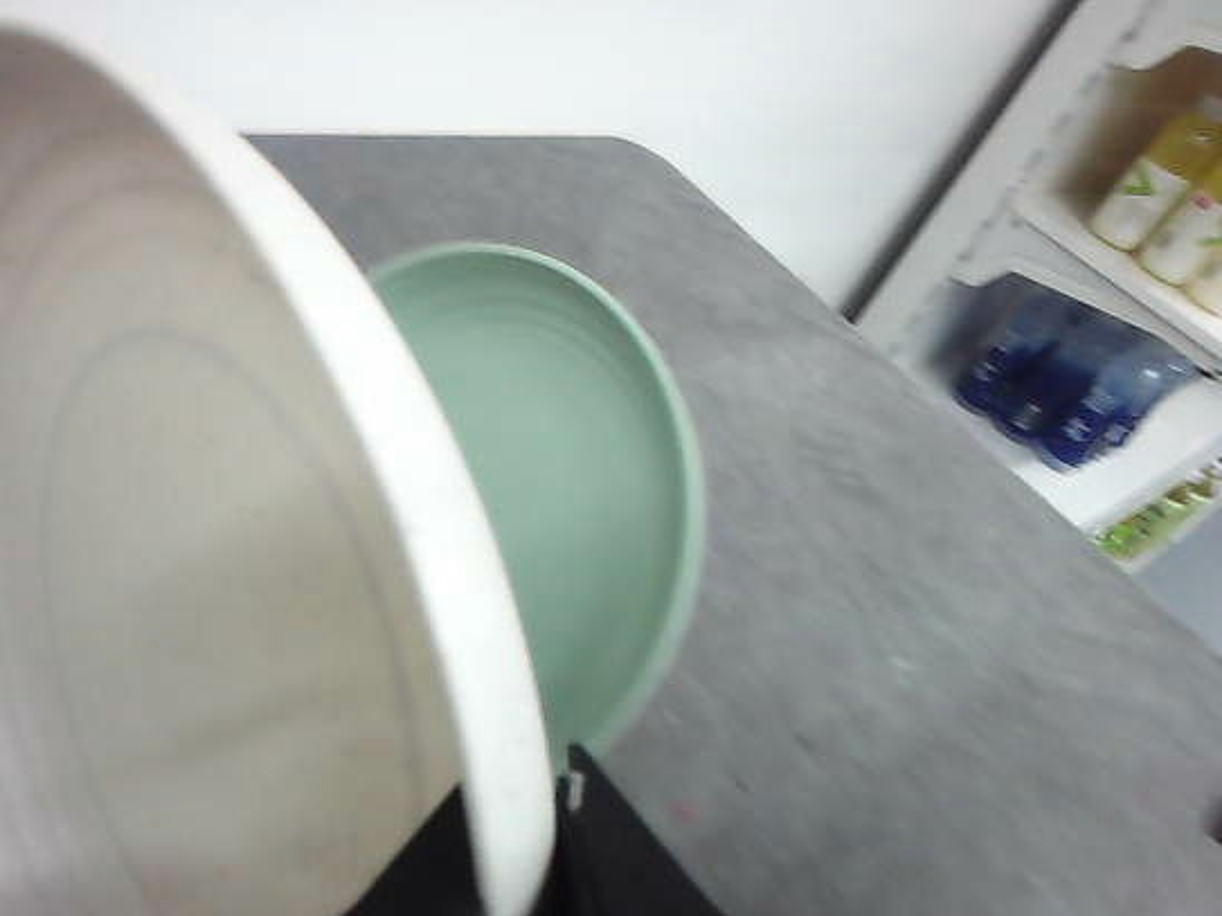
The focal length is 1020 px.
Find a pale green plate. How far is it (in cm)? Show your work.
Location: (559, 399)
Edge pixels: (491, 243), (656, 683)
Apparent size = sqrt((656 - 491)^2 + (683 - 243)^2) = 470 px
True size: about 16.5 cm
Distance from the camera = focal length * true size / apparent size = 1020 * 16.5 / 470 = 35.8 cm
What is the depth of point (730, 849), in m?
0.443
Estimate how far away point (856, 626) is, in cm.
57.7
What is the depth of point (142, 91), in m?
0.103
